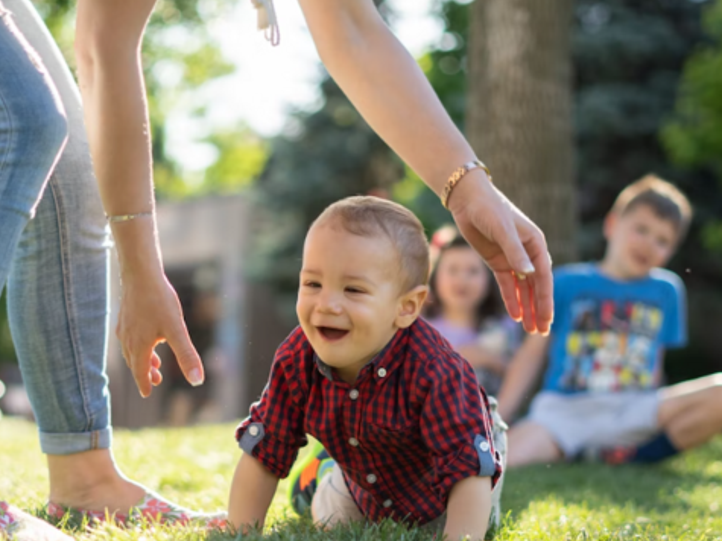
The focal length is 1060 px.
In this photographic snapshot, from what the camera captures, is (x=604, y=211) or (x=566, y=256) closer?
(x=566, y=256)

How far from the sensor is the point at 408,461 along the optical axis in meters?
2.57

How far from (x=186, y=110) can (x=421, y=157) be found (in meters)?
26.7

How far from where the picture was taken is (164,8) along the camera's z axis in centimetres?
1445

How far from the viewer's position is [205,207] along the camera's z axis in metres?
22.7

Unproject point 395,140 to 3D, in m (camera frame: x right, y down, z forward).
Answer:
(0.08, -0.31, 2.57)

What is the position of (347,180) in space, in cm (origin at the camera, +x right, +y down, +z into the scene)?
(-24, -155, 1827)

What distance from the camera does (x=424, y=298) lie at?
8.49 ft

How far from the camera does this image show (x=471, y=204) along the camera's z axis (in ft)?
7.90

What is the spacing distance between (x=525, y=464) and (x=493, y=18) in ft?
12.9

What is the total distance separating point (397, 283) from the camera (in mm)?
2473

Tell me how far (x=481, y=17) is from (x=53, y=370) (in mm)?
6810

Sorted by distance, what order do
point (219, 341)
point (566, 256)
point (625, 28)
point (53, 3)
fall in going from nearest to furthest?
point (566, 256) < point (53, 3) < point (625, 28) < point (219, 341)

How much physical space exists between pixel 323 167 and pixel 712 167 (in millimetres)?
6138

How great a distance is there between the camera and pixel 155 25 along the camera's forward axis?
1656 centimetres

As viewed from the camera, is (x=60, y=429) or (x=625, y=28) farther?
(x=625, y=28)

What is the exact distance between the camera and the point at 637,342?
18.5 feet

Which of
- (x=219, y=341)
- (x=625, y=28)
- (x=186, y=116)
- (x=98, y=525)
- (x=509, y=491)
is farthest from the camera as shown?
(x=186, y=116)

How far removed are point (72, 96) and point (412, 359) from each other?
1.06 meters

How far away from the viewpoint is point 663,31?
16.2m

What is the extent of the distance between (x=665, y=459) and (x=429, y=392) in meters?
3.64

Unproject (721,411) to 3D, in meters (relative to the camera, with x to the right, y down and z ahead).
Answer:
(1.77, 0.70, 5.39)

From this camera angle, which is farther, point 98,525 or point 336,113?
point 336,113
